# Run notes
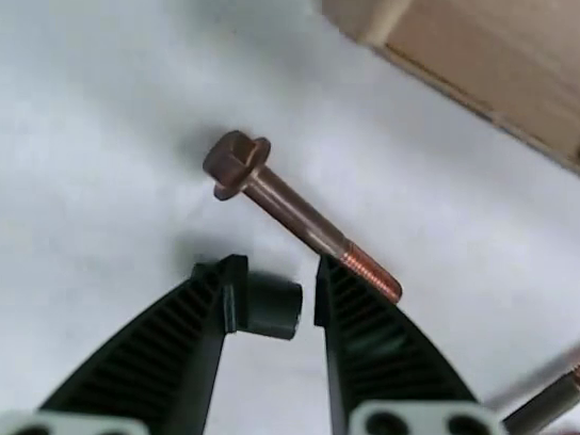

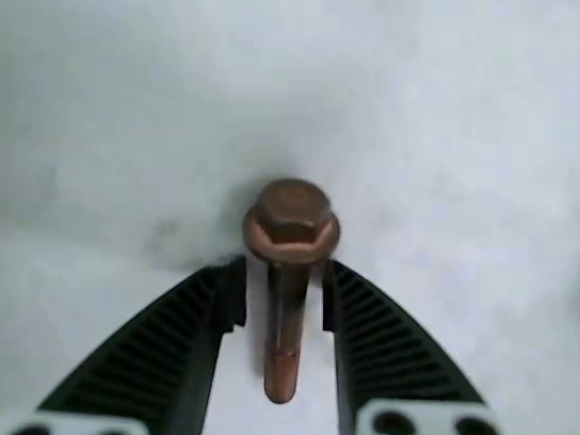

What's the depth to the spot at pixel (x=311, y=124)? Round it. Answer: 0.10 m
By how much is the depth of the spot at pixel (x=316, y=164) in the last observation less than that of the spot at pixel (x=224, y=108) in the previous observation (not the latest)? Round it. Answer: 0.03 m
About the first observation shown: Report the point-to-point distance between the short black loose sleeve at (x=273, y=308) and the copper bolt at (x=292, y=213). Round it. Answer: 0.03 m
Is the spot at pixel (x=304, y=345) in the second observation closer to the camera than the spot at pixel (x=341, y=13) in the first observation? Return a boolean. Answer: False
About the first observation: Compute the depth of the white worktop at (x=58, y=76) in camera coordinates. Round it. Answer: 0.13 m
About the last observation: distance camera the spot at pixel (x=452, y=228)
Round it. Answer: 0.12 m
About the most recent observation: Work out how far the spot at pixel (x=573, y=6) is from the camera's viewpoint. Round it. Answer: 0.09 m
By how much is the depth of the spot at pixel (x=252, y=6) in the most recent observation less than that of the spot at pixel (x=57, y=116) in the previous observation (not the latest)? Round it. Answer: 0.05 m
